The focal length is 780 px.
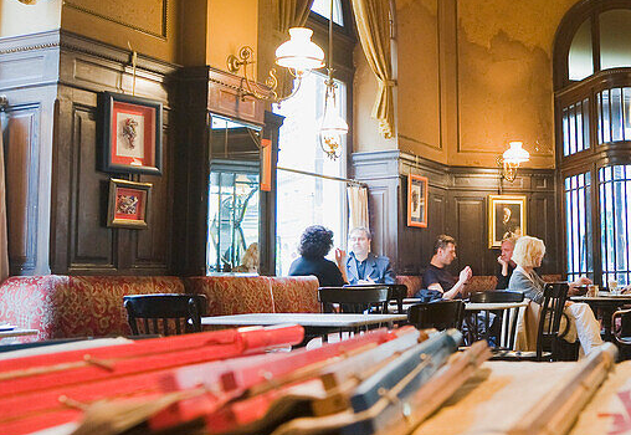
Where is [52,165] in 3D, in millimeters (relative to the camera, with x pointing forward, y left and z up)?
(5274, 1687, 337)

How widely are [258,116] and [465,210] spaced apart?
4.20 meters

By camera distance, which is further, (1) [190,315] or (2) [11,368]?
(1) [190,315]

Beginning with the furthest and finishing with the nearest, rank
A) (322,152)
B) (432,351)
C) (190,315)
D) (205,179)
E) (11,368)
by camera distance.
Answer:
(322,152) → (205,179) → (190,315) → (432,351) → (11,368)

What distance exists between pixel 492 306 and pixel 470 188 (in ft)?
15.8

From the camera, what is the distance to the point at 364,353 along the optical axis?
100 centimetres

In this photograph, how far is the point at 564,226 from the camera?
1019 cm

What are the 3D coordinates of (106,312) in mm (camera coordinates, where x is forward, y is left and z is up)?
(5042, 1291, -595)

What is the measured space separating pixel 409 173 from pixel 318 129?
1.28m

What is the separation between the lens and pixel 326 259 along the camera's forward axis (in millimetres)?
7115

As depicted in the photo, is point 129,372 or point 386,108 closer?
point 129,372

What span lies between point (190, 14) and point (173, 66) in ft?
1.54

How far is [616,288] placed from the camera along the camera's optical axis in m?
8.44

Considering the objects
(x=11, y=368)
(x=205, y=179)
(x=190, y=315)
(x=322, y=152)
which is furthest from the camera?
(x=322, y=152)

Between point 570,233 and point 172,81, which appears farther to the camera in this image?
point 570,233

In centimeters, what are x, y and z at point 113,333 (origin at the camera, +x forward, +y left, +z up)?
(522, 129, -75)

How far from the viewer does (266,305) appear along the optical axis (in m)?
6.18

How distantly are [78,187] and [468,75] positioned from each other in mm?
6234

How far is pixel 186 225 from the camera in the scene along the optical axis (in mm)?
6109

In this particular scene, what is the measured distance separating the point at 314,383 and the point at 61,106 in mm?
4962

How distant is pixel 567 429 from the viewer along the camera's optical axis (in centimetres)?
77

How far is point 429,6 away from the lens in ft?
32.5

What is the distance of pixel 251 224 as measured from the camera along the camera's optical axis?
22.0ft
